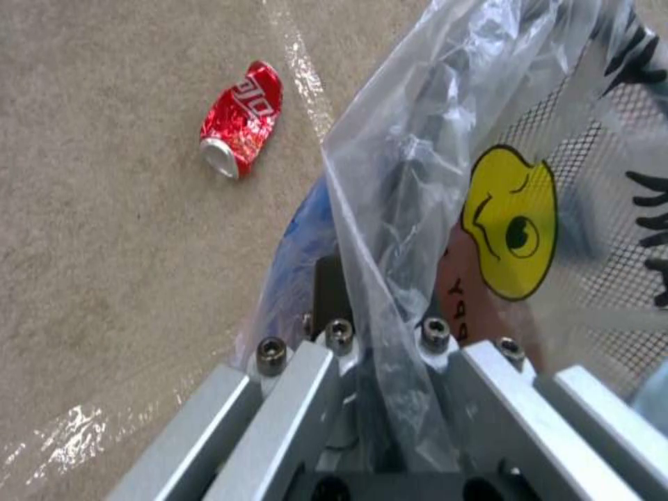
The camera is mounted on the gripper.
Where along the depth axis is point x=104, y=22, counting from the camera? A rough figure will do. approx. 46 cm
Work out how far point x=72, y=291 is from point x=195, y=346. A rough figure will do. approx. 14 cm
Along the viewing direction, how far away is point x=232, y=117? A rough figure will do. approx. 45 cm
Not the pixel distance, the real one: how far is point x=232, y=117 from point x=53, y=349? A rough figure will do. approx. 28 cm
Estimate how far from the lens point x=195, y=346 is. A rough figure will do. approx. 38 cm
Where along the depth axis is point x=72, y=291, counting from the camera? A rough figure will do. approx. 36 cm
